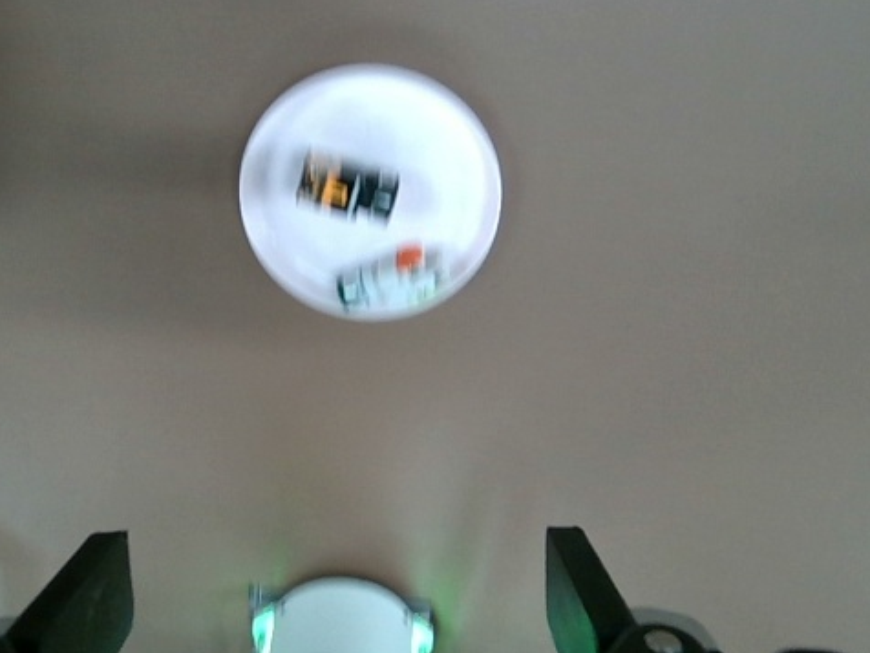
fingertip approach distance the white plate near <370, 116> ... 13.3 in
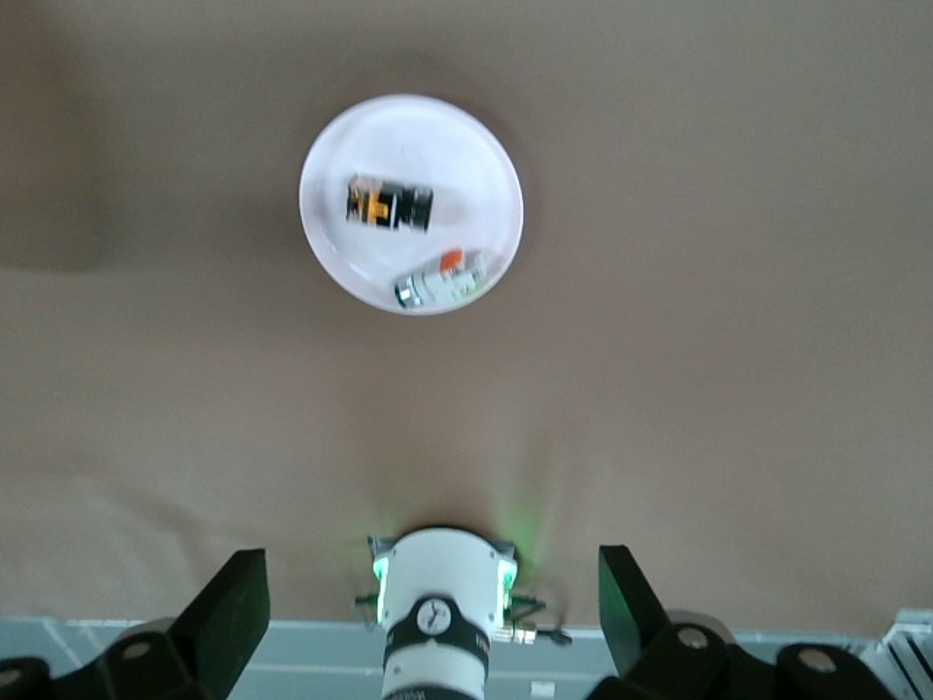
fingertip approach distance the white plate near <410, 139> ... 12.0 in
